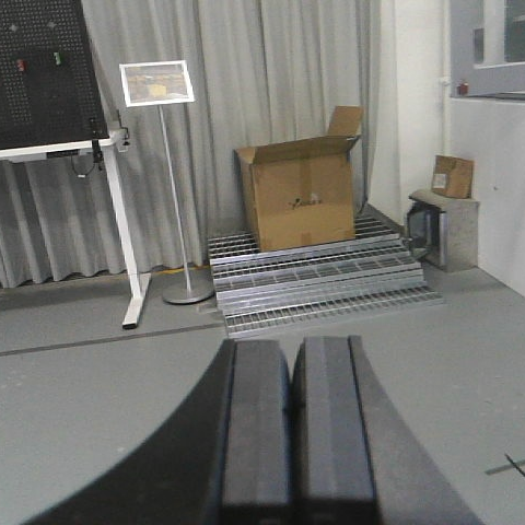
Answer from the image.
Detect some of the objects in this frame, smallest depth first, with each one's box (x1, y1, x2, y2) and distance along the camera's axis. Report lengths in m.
1. sign stand: [120, 60, 214, 304]; 2.377 m
2. metal grating steps: [209, 215, 443, 338]; 2.480 m
3. large cardboard box: [237, 106, 362, 250]; 2.556 m
4. small cardboard box: [431, 155, 474, 199]; 2.678 m
5. gray metal box: [406, 189, 479, 272]; 2.683 m

